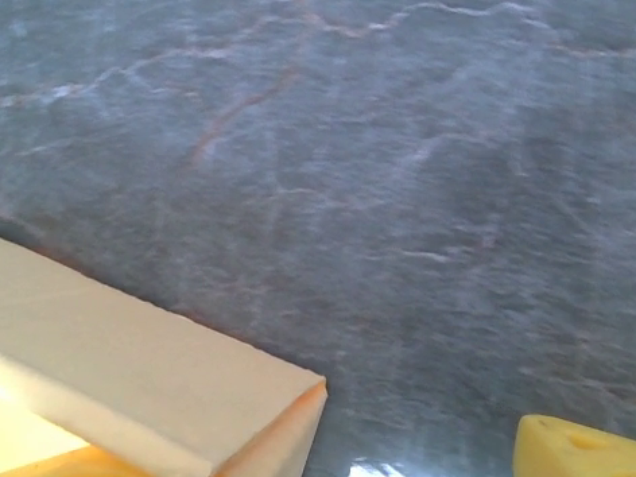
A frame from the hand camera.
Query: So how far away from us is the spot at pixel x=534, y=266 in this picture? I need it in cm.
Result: It's about 9.1 cm away.
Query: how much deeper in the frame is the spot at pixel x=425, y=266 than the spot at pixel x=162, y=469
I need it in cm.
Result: It's 2.7 cm farther away.
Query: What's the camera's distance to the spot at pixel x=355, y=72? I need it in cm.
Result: Maybe 10.1 cm.
